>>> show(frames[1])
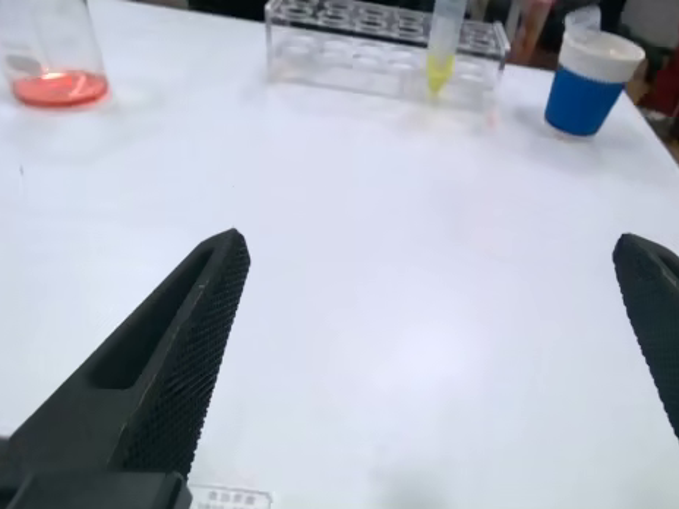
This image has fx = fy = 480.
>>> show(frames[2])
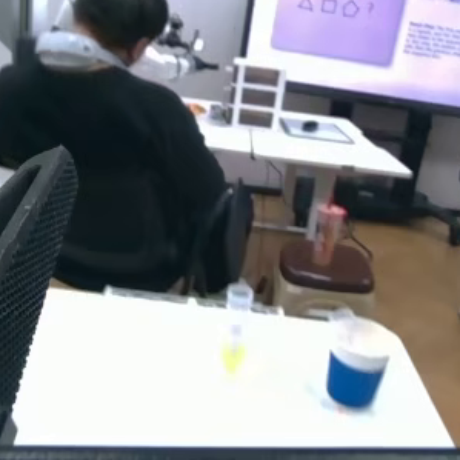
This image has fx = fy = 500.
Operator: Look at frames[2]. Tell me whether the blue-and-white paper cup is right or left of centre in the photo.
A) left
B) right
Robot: B)
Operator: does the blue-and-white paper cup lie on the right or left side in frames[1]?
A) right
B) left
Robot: A)
